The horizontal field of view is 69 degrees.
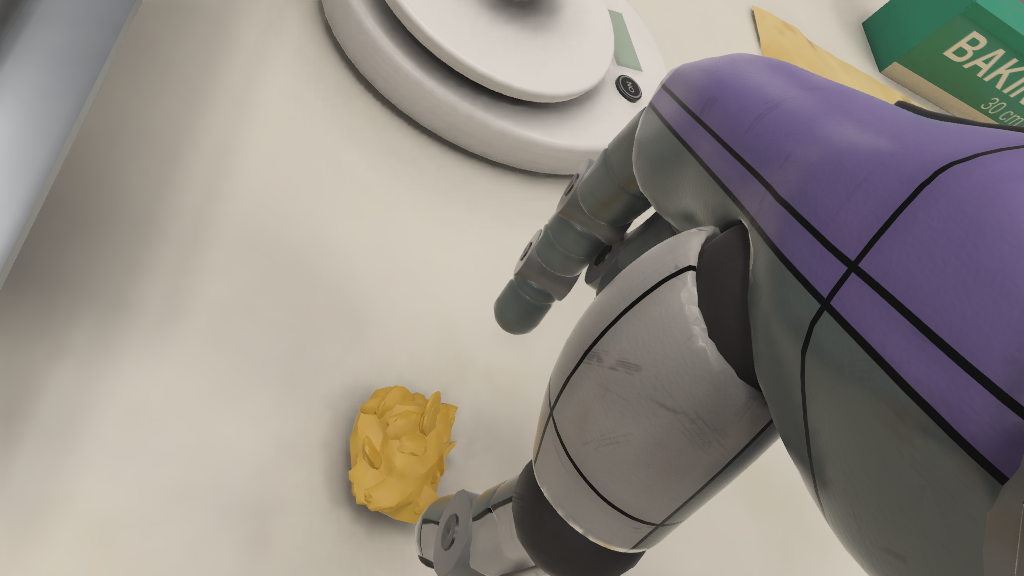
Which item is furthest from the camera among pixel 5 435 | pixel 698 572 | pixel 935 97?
pixel 935 97

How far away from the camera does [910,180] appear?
0.069 metres

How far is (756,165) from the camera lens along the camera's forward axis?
0.091m

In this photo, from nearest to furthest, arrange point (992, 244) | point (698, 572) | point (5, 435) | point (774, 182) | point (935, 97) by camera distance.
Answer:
1. point (992, 244)
2. point (774, 182)
3. point (5, 435)
4. point (698, 572)
5. point (935, 97)

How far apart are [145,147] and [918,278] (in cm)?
22.3

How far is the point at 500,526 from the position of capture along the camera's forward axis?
0.423ft

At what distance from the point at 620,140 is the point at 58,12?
120 mm

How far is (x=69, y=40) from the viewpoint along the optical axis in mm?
154

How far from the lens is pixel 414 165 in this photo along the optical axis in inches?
11.03

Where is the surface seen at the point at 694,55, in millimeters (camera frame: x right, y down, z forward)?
(105, -134, 429)

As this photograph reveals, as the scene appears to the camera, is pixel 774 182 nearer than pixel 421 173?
Yes

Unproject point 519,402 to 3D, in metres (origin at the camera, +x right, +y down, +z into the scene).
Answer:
(0.003, 0.039, 0.257)

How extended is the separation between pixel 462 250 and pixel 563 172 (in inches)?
2.62

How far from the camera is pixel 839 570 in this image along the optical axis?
301 mm

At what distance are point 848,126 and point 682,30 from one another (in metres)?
0.379

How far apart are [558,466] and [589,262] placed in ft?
0.300

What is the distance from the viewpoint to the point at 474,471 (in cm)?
23.6

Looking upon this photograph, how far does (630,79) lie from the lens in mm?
335

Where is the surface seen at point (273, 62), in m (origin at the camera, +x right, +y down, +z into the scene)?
(-0.086, -0.081, 0.267)

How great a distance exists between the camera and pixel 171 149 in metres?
0.231

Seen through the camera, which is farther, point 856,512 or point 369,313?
point 369,313

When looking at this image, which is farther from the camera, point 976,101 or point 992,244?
point 976,101
